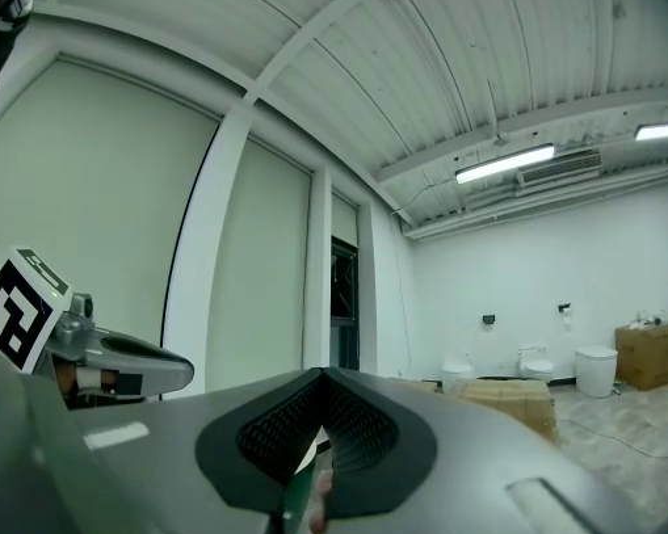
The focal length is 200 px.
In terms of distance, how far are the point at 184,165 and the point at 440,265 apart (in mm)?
3243

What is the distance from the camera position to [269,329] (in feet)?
4.193

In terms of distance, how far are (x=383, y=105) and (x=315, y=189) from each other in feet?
3.264

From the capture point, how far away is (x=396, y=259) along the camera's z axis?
2.629 meters

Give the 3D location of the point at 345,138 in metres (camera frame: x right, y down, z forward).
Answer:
(0.128, -1.311, 1.835)

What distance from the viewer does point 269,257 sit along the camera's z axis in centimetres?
139.7

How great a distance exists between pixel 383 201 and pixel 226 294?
2357 mm

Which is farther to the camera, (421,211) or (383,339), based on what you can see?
(421,211)

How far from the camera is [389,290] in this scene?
2.287 meters

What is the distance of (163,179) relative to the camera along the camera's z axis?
913 mm

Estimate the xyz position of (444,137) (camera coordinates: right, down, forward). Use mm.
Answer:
(1141, -1343, 1713)

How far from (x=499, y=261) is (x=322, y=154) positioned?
104.60 inches

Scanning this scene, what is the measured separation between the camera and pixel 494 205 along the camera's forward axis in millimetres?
2175

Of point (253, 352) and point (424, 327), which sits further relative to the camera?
point (424, 327)

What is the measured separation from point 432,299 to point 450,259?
2.222 feet

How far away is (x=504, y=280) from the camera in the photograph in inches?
87.72

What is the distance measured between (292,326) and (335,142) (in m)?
1.668

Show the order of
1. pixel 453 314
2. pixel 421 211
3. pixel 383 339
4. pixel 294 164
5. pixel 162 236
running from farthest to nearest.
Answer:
pixel 421 211, pixel 453 314, pixel 383 339, pixel 294 164, pixel 162 236

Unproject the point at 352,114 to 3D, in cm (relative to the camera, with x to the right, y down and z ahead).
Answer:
(17.8, -140.0, 158.0)

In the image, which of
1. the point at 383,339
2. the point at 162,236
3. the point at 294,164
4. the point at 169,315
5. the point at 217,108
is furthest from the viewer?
the point at 383,339

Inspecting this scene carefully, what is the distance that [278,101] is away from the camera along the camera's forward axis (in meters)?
1.278

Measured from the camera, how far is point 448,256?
2821mm

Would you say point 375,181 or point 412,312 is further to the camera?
point 412,312
